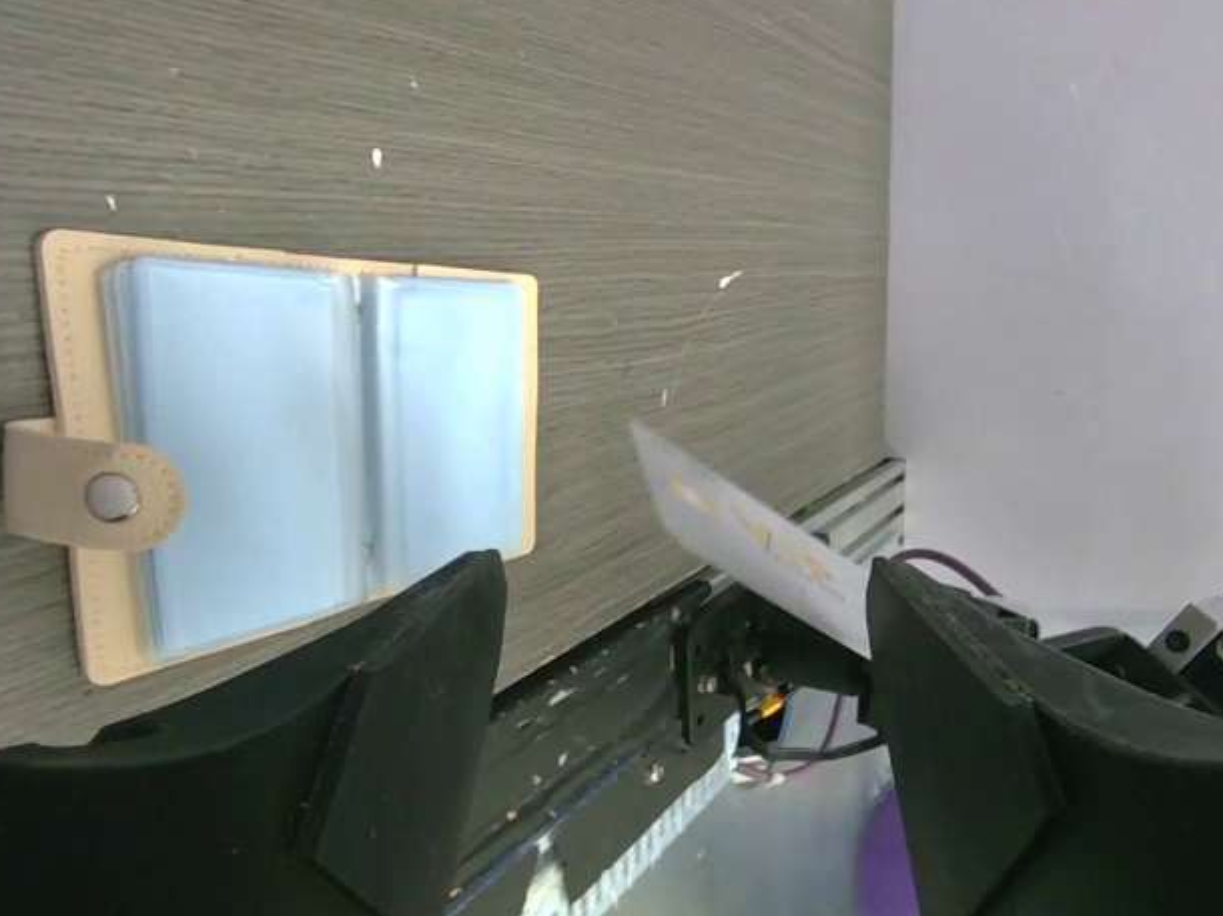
> Would the card holder near column 299, row 389 go between two walls 5 centimetres apart?
nope
